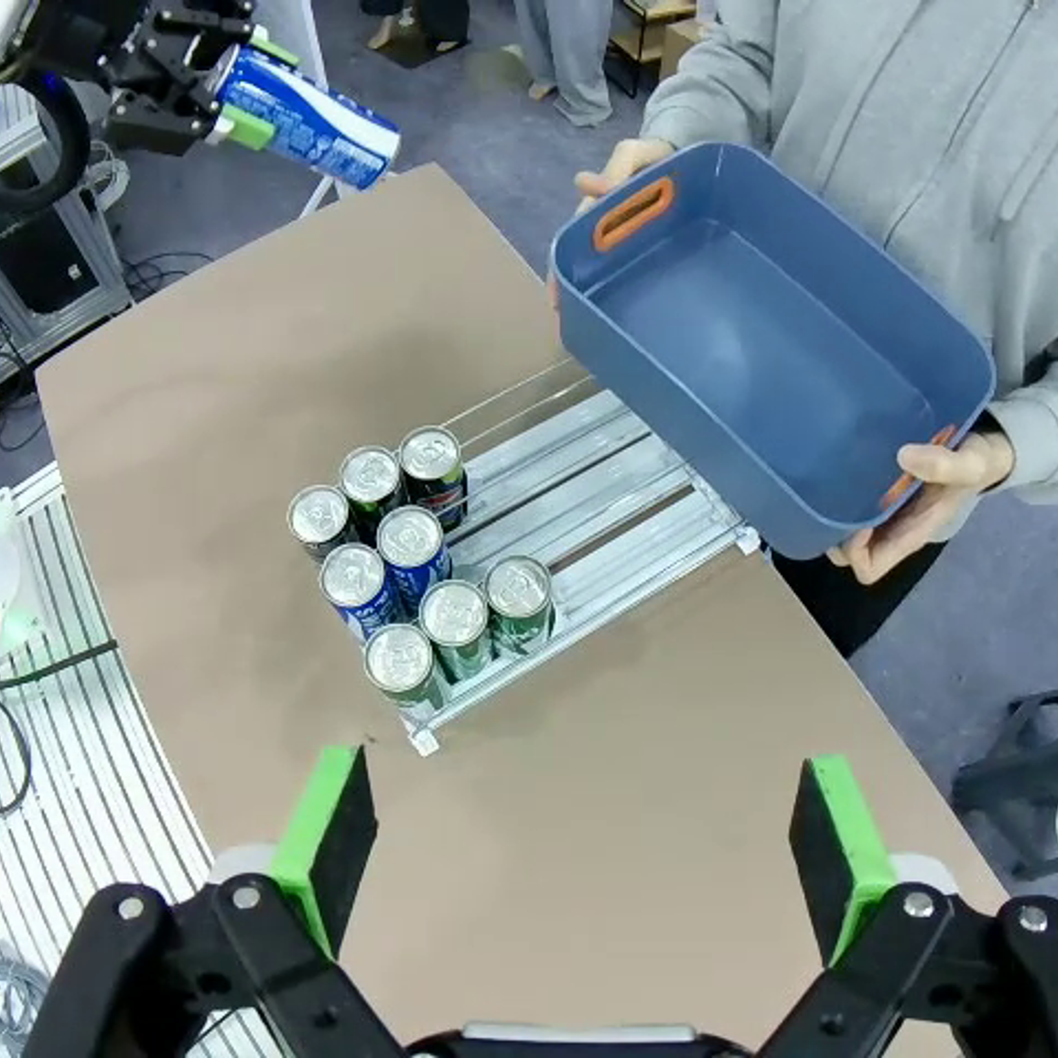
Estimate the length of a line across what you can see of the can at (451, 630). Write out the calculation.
Actual span ≈ 4.6 cm
Edge pixels: (432, 640), (487, 614)
Span in the image = √((487 - 432)² + (640 - 614)²) = 61 px
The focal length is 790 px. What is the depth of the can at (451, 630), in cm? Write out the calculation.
Depth = focal length · actual span / span in the image = 790 · 4.6 / 61 = 59.6 cm
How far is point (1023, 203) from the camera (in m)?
0.46
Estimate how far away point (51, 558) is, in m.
0.87
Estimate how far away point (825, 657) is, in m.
0.72
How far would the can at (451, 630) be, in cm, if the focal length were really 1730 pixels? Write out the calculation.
Depth = focal length · actual span / span in the image = 1730 · 4.6 / 61 = 130.5 cm
